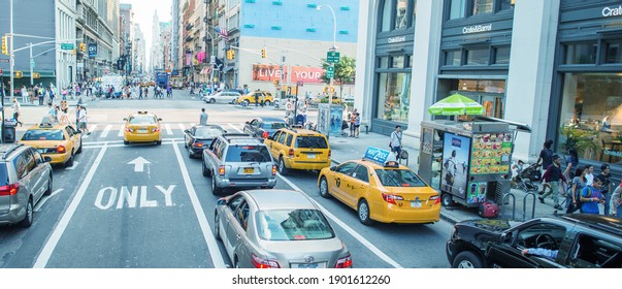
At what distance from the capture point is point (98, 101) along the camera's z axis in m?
55.6

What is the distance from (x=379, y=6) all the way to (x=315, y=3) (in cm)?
4631

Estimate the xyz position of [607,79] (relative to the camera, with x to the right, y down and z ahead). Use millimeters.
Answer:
(9159, -1995, 16078)

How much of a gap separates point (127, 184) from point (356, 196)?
290 inches

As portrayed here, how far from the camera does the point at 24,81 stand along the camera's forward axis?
64.6m

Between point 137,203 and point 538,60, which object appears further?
point 538,60

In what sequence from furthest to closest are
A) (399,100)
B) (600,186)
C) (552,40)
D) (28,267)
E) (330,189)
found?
(399,100)
(552,40)
(330,189)
(600,186)
(28,267)

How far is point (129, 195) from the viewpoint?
14.3m

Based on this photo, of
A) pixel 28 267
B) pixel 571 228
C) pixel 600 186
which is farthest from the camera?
pixel 600 186

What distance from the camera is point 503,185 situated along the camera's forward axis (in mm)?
13836

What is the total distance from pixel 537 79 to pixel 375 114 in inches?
591

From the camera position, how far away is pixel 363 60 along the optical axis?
31812 mm

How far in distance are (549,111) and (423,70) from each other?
800 cm

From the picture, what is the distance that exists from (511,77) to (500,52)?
2058 millimetres

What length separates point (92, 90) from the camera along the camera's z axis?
63.3m

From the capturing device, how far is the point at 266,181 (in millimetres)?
14398

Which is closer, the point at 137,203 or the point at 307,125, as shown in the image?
the point at 137,203

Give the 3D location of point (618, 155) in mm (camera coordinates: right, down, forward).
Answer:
(9260, 326, 15656)

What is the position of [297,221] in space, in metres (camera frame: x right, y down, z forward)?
(-0.21, 1.19, 8.05)

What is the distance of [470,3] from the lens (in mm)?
22172

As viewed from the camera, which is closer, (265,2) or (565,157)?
(565,157)

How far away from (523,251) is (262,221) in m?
3.71

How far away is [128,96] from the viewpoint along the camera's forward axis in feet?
208
